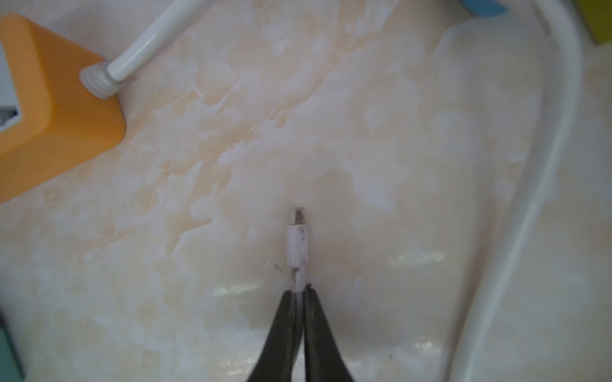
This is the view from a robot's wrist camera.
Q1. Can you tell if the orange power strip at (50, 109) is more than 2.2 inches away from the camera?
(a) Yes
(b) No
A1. (a)

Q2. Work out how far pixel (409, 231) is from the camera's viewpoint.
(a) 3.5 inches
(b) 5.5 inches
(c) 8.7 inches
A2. (a)

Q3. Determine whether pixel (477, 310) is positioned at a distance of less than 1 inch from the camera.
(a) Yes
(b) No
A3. (b)

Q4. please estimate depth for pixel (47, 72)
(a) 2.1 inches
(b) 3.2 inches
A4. (b)

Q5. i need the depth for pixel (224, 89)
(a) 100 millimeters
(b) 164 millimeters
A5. (a)

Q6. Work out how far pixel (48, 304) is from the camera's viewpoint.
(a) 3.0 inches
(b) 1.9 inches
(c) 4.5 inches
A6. (c)

